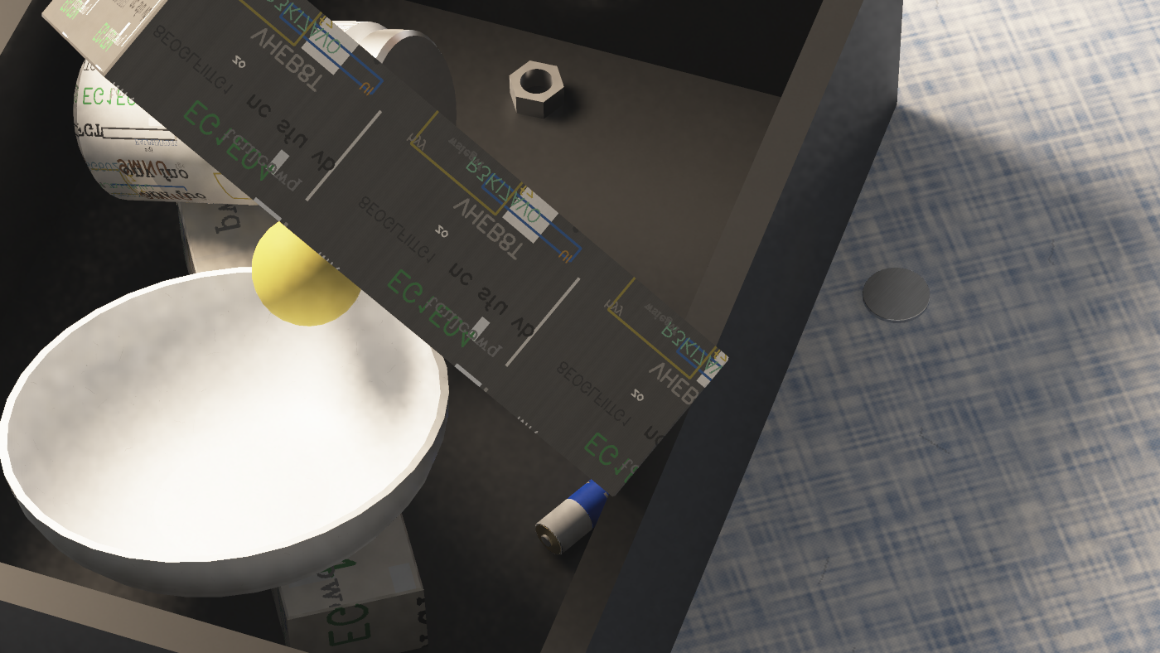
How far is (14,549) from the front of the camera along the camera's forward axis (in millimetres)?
1631

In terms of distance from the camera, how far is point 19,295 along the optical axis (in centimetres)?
170.3

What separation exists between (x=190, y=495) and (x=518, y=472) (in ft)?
0.43

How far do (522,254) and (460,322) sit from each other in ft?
0.10

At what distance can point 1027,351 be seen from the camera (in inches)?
66.25

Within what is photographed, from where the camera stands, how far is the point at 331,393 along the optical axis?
1.61 meters

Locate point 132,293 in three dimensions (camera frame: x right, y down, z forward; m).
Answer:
(-0.160, -0.012, 1.612)

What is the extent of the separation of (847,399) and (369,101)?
1.111 ft

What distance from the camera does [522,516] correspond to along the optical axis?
1636 millimetres

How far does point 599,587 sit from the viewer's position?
1.48m

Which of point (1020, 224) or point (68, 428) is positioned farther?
point (1020, 224)

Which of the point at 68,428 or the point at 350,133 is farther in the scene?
the point at 68,428

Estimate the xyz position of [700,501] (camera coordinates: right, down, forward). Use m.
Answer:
(0.042, 0.062, 1.582)

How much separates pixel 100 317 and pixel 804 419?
0.865ft

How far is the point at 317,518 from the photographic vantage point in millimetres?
1571

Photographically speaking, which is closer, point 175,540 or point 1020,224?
point 175,540

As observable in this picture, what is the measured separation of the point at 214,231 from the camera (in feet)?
5.49
